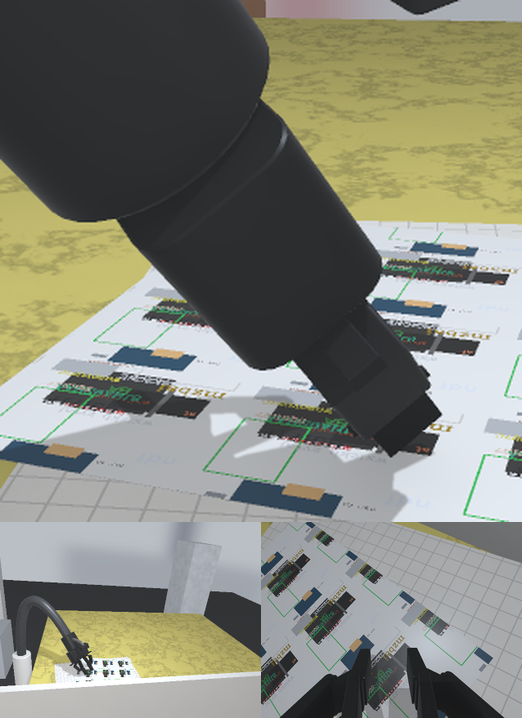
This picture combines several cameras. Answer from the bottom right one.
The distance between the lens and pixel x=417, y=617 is 16.1 cm.
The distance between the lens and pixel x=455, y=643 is 14.8 cm.
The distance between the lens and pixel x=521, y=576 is 15.3 cm.
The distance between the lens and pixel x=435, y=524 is 63.8 cm.
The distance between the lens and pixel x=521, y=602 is 14.7 cm.
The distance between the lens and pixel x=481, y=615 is 15.0 cm.
